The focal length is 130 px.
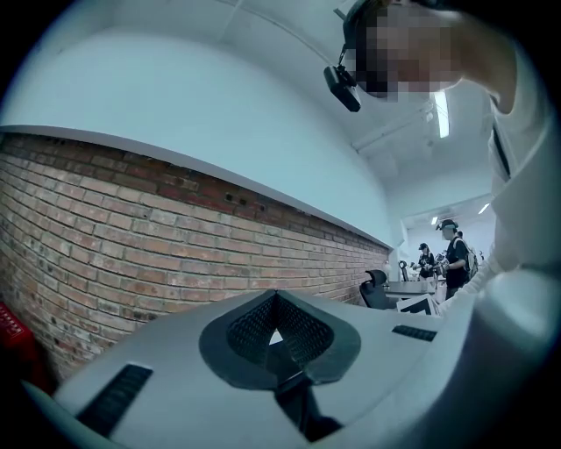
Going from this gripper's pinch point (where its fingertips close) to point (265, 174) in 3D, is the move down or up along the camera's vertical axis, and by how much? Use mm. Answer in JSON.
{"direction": "up", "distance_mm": 312}

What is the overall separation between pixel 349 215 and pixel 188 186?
48.77 inches

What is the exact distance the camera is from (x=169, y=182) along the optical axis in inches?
19.25

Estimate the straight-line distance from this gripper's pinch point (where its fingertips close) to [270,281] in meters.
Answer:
0.65

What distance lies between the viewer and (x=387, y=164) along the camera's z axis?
8.147 feet

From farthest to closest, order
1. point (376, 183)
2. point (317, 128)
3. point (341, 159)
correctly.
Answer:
1. point (376, 183)
2. point (341, 159)
3. point (317, 128)

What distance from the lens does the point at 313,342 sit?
6.2 centimetres

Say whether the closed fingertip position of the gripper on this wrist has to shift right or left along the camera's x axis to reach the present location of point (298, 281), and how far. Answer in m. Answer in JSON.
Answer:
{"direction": "right", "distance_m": 0.109}

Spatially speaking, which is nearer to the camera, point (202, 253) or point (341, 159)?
point (202, 253)

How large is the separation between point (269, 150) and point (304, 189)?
321mm

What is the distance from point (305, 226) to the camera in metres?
0.95

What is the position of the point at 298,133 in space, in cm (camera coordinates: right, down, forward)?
(14.4, -72.9, 93.5)

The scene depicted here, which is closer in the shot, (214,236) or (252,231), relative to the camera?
(214,236)

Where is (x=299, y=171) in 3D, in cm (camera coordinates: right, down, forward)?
(12.3, -34.8, 82.7)

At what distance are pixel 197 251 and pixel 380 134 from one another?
263.6 centimetres

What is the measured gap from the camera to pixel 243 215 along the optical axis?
2.237 feet

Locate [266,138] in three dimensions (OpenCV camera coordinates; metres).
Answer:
(-0.087, -0.519, 0.710)

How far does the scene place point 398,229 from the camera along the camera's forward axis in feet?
8.30

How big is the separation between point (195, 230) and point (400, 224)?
379.9cm

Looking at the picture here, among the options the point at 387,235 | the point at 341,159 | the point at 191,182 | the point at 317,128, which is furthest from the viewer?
the point at 387,235

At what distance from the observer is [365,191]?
5.522 feet

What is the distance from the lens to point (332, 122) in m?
1.56

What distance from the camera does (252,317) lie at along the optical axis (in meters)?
0.07

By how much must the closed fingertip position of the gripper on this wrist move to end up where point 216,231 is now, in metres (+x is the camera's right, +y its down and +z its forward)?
(-0.310, -0.022, 0.474)

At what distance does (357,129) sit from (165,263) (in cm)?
294.9

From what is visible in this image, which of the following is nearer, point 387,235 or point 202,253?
point 202,253

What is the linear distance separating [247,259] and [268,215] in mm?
282
